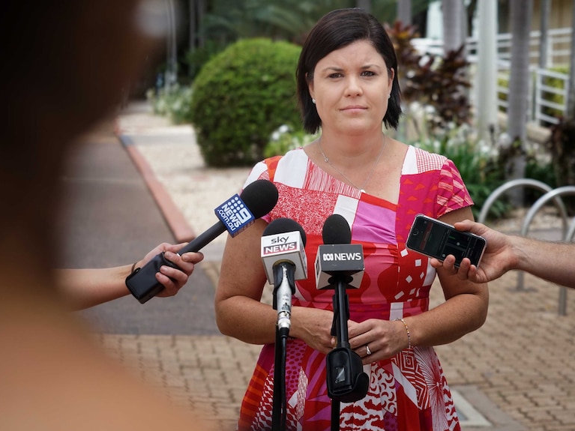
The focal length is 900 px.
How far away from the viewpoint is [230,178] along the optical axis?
672 inches

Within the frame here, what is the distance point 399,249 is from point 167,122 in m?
31.6

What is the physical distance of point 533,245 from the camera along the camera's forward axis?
2826mm

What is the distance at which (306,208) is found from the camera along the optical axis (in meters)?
2.82

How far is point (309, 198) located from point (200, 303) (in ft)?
18.8

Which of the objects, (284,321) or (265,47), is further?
(265,47)

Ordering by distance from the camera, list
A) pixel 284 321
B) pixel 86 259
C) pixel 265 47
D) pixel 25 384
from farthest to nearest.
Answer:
pixel 265 47 > pixel 86 259 > pixel 284 321 > pixel 25 384

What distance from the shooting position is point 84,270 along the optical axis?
1.76 m

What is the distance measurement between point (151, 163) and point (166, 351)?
13.6 meters

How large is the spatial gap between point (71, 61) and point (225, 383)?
5.36 metres

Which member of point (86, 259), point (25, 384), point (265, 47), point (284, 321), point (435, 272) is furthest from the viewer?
point (265, 47)

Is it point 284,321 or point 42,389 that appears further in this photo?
point 284,321

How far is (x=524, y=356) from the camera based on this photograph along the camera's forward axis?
687 cm

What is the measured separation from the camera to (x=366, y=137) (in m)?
2.95

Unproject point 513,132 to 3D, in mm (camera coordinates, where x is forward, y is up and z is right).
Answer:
(12885, 1183, 3218)

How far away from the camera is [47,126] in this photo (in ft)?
3.38

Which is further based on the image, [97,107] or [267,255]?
[267,255]

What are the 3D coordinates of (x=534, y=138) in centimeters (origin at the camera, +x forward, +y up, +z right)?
(1882, 160, 514)

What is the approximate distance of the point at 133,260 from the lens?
1031cm

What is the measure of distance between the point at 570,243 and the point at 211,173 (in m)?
15.3

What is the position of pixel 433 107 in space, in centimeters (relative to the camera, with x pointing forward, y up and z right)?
(1284, 153, 207)

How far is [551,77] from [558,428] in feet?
56.8

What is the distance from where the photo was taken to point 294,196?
9.33 ft
